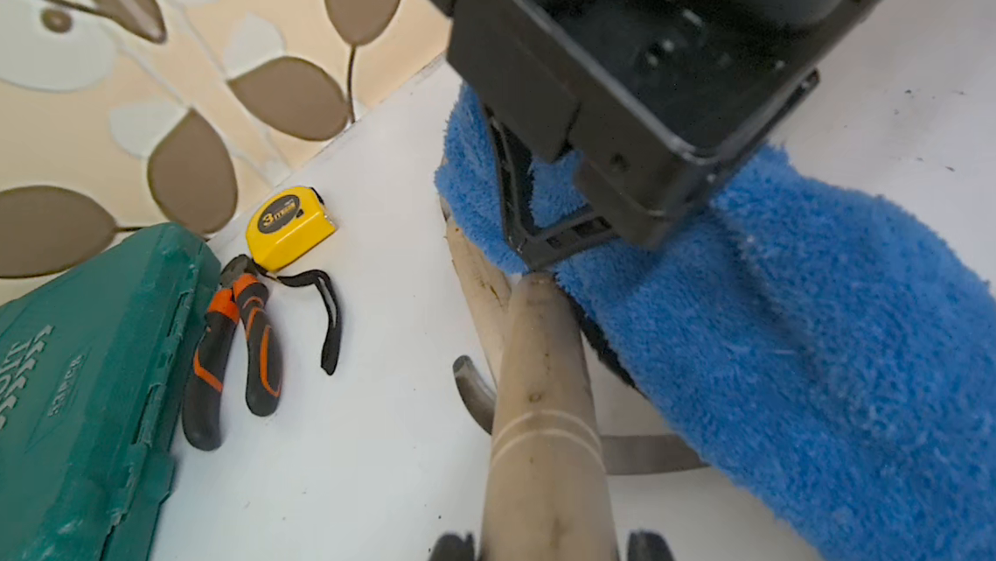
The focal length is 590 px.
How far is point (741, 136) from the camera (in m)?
0.094
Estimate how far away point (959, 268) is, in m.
0.124
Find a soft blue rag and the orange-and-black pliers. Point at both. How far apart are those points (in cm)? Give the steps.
Soft blue rag: at (807, 331), depth ≈ 12.4 cm
Orange-and-black pliers: at (241, 298), depth ≈ 39.0 cm
Difference across the image ≈ 26.0 cm
Depth difference = 39.0 − 12.4 = 26.6 cm
Total distance = √(difference across the image² + depth difference²) = √(26.0² + 26.6²) = 37.2 cm
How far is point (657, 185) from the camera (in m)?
0.092
